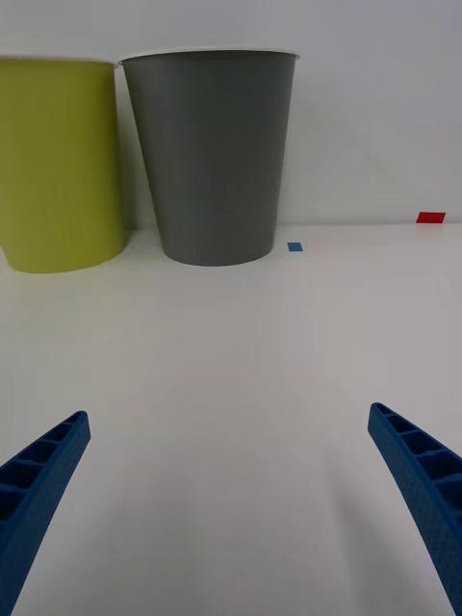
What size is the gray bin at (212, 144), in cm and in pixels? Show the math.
Physical size ≈ 22.6 cm
Edges: (209, 50), (209, 265)
Size in pixels = 265 - 50 = 215 px
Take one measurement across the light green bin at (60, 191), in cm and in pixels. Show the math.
Physical size ≈ 22.9 cm
Edges: (62, 60), (62, 270)
Size in pixels = 270 - 60 = 210 px
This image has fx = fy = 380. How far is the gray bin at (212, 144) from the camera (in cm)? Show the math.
Distance from the camera = focal length × physical size / size in pixels = 380 × 22.6 / 215 = 39.9 cm
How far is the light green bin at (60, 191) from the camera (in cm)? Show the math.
Distance from the camera = focal length × physical size / size in pixels = 380 × 22.9 / 210 = 41.4 cm
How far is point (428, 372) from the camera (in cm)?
28.2
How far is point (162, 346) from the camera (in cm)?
32.2
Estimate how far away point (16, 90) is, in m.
0.365
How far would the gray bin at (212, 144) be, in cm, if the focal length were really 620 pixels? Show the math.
Distance from the camera = focal length × physical size / size in pixels = 620 × 22.6 / 215 = 65.2 cm
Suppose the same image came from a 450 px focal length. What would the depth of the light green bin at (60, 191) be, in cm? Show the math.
Distance from the camera = focal length × physical size / size in pixels = 450 × 22.9 / 210 = 49.1 cm
